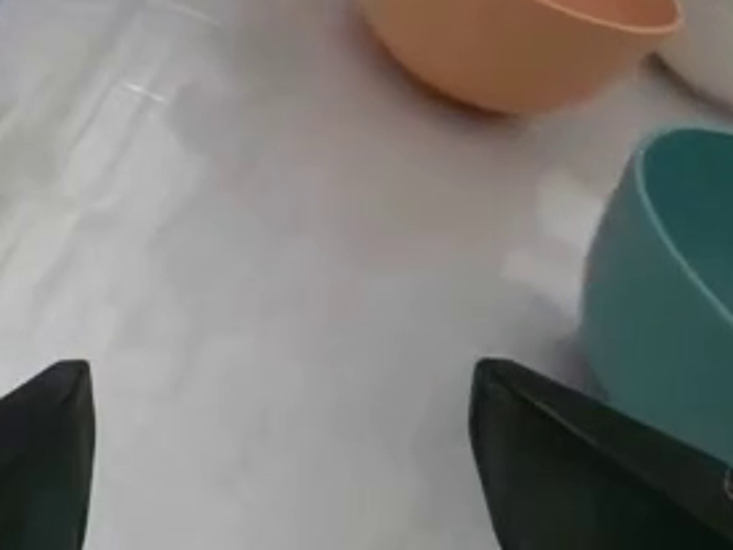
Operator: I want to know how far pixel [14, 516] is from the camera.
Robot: roughly 2.8 inches
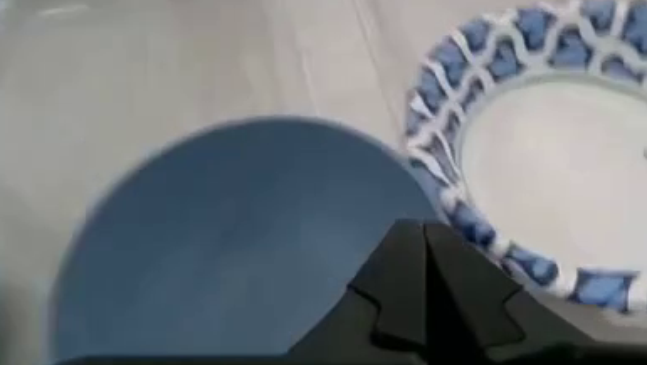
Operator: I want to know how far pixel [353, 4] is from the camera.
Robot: roughly 16.7 inches
